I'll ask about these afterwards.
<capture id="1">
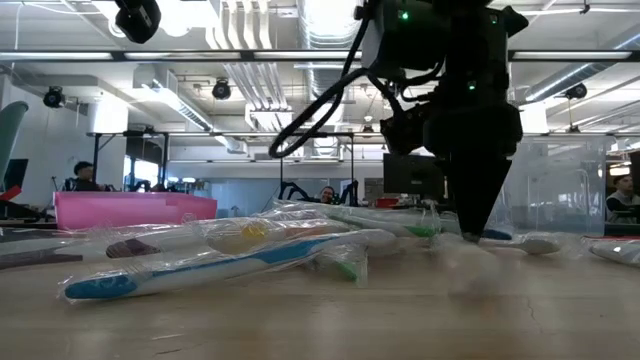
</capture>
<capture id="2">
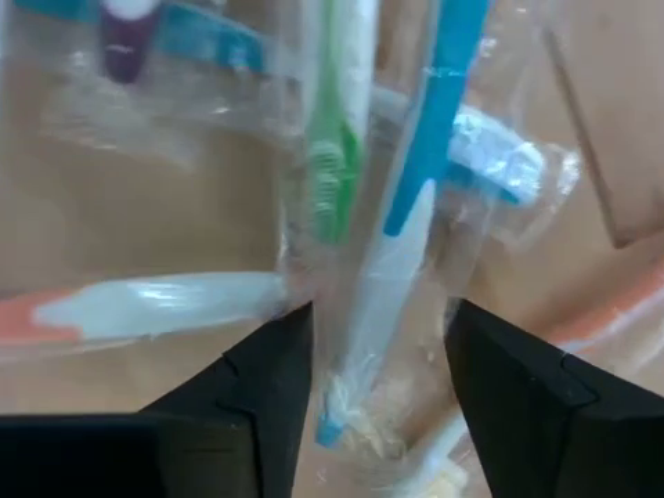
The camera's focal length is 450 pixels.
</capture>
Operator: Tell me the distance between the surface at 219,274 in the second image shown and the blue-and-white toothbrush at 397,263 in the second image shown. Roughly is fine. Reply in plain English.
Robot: ~5 cm
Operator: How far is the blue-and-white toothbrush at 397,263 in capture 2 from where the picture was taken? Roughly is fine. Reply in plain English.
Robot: I'd estimate 9 cm.
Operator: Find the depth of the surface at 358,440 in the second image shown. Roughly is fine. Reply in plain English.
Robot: Close to 13 cm.
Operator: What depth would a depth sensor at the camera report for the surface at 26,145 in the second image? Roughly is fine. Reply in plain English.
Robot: About 10 cm from the camera.
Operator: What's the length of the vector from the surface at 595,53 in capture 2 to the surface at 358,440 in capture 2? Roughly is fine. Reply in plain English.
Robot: roughly 12 cm
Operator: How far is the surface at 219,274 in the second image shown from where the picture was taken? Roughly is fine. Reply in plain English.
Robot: The camera is 11 cm from the surface at 219,274 in the second image shown.
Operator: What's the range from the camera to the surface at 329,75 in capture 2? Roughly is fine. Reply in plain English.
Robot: Estimated at 8 cm.
